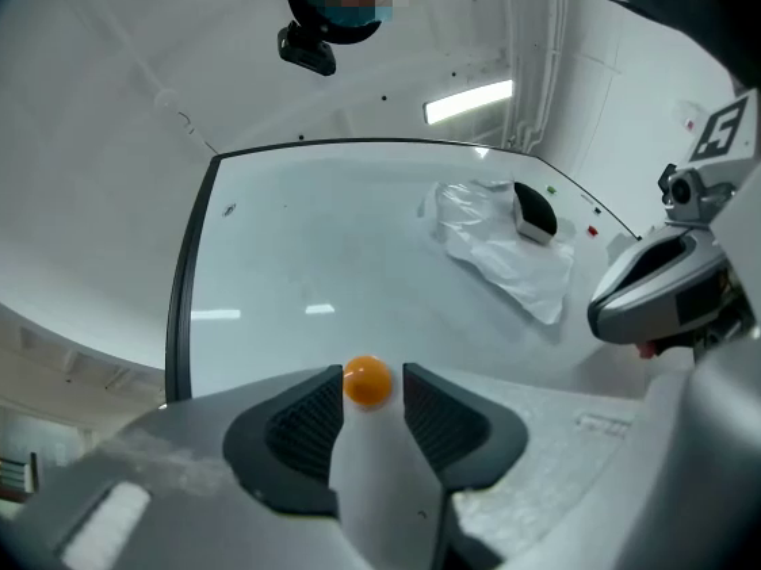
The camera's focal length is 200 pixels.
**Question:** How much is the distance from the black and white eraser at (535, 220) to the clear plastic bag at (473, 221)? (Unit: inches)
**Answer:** I'd say 4.0 in.

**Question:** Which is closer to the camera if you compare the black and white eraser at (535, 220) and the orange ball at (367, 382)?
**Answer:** It's the orange ball.

